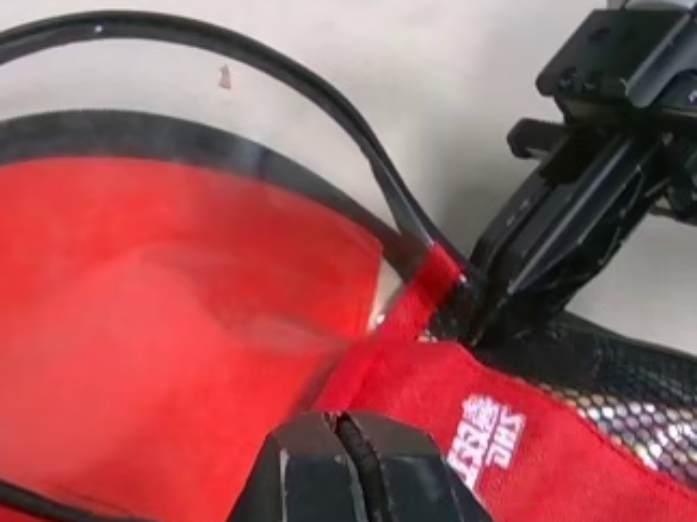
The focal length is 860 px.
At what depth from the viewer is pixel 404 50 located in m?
0.363

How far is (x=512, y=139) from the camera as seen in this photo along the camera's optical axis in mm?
281

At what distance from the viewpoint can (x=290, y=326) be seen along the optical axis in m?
0.224

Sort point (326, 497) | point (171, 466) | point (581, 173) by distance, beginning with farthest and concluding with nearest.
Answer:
point (581, 173) → point (171, 466) → point (326, 497)

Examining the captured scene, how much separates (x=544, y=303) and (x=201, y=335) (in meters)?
0.094

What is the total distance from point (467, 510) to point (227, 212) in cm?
18.4

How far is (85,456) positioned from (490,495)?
0.093 metres

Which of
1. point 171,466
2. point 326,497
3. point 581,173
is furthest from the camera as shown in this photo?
point 581,173

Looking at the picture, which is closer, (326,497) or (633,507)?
(326,497)

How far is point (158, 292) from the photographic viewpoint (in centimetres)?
21.9

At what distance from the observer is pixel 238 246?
240 millimetres

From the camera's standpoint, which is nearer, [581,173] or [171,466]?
[171,466]

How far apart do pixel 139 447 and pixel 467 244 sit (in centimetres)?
14.4

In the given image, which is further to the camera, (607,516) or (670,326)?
(670,326)

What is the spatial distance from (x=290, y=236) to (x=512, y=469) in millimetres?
91

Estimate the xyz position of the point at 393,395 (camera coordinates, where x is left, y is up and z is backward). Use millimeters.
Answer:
(-11, -33, -208)

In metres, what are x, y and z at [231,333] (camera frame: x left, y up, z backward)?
(0.030, -0.019, -0.217)

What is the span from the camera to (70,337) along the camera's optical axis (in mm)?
198

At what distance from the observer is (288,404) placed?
0.204m

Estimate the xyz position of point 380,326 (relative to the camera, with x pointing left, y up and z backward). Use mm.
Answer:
(-8, -18, -230)

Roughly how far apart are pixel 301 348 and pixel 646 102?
0.105 m

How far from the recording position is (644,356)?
9.57 inches

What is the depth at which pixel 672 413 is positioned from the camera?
238 millimetres
